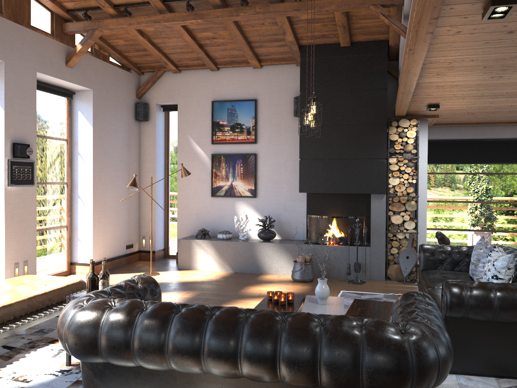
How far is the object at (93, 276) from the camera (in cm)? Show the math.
Opposite edges: (91, 259), (91, 291)
Real span ~ 27.8 cm
Span in the image = 291 - 259 = 32 px
Focal length ~ 450 px
Depth = focal length * real span / span in the image = 450 * 27.8 / 32 = 390.9 cm
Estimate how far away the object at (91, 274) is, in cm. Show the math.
Opposite edges: (91, 259), (91, 291)
Real span ~ 28.8 cm
Span in the image = 291 - 259 = 32 px
Depth = focal length * real span / span in the image = 450 * 28.8 / 32 = 405.0 cm
